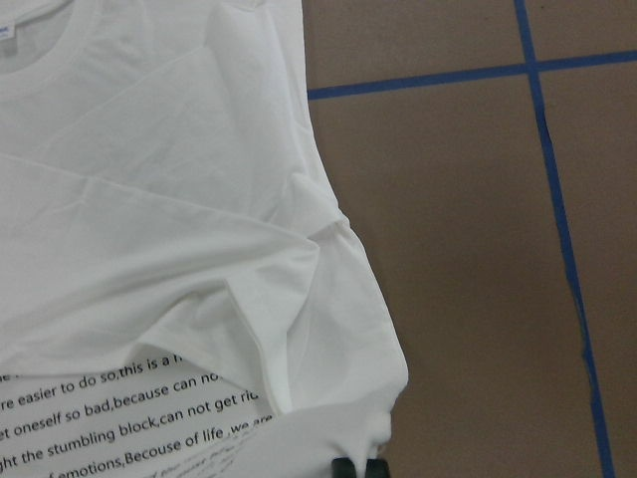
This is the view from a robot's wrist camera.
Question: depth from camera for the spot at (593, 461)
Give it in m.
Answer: 0.377

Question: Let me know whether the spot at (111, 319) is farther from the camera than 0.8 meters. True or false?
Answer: False

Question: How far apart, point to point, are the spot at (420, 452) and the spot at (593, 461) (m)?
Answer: 0.143

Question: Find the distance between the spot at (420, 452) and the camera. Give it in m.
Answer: 0.378

